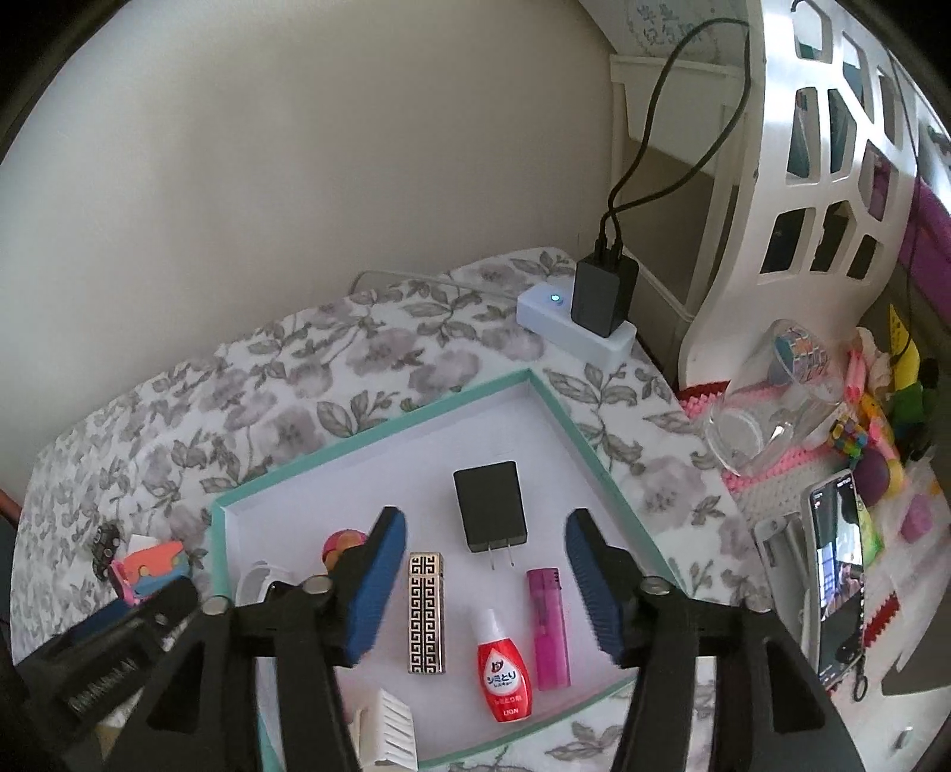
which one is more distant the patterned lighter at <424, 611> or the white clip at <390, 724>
the patterned lighter

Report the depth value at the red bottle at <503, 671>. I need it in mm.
~170 millimetres

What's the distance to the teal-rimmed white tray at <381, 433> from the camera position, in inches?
~10.7 inches

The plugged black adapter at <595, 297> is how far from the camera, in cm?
~27.9 centimetres

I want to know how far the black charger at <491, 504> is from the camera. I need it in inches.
~8.9 inches

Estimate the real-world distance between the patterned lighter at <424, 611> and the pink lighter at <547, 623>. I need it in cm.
~7.4 centimetres

